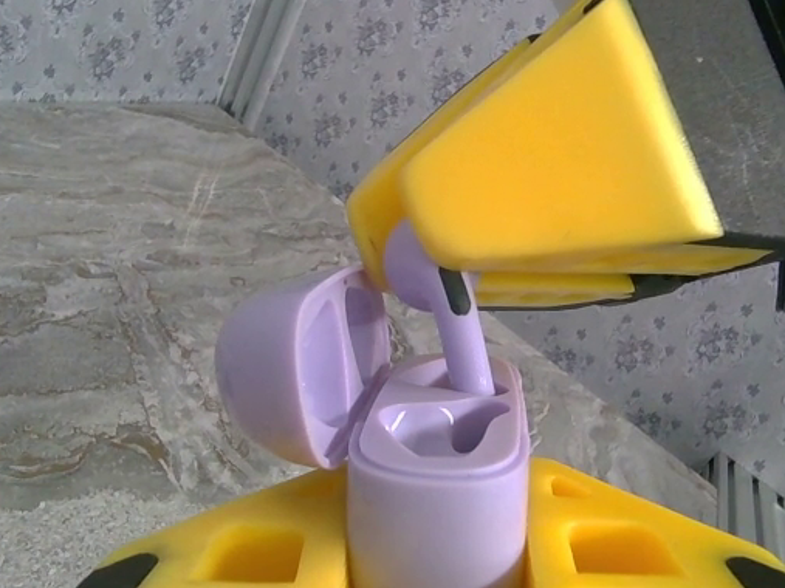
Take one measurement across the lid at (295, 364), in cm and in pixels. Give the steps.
True size ≈ 2.5 cm
Endpoints: (259, 443), (341, 268)
Apparent size = √((341 − 259)² + (443 − 268)²) = 193 px
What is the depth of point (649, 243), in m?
0.08
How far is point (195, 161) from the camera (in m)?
0.61
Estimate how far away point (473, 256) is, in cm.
8.1
